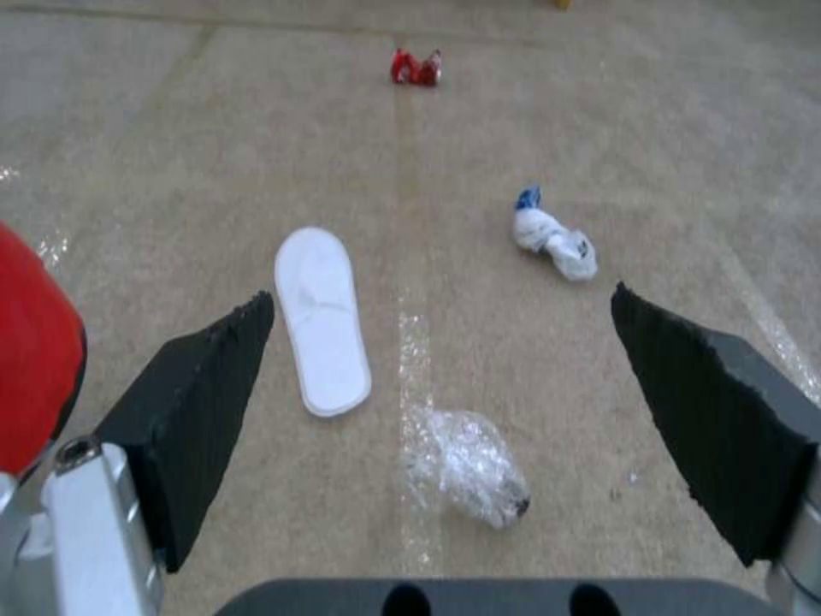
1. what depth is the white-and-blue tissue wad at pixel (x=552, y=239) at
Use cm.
It's roughly 64 cm from the lens.
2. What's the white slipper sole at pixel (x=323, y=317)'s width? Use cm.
Something like 10 cm.
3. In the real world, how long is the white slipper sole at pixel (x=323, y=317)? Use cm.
Probably 28 cm.
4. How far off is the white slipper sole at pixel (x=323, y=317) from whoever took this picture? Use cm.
Close to 57 cm.
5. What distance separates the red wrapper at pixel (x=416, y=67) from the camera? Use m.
Depth: 1.00 m.
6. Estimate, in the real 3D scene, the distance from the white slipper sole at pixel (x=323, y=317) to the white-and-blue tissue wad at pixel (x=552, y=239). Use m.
About 0.36 m, straight-line.
